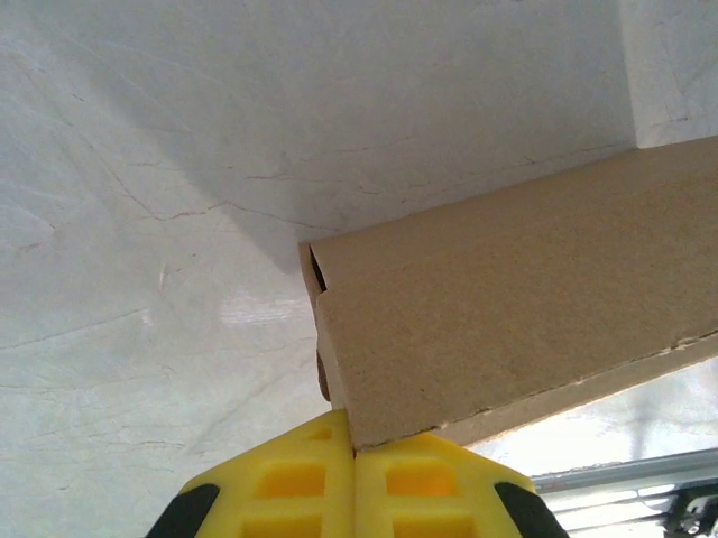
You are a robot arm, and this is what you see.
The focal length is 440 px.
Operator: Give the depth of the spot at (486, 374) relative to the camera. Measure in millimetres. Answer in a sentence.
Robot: Looking through the camera, the spot at (486, 374) is about 76 mm away.
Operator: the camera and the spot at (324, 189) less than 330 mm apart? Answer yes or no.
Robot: Yes
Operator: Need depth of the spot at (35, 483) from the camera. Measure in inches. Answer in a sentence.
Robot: From the viewpoint of this photo, the spot at (35, 483) is 10.4 in away.
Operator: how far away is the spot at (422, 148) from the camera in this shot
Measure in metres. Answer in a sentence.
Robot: The spot at (422, 148) sits 0.228 m from the camera.
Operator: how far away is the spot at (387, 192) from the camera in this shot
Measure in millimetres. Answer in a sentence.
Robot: The spot at (387, 192) lies at roughly 234 mm from the camera.
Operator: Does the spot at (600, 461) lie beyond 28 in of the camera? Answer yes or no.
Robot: No
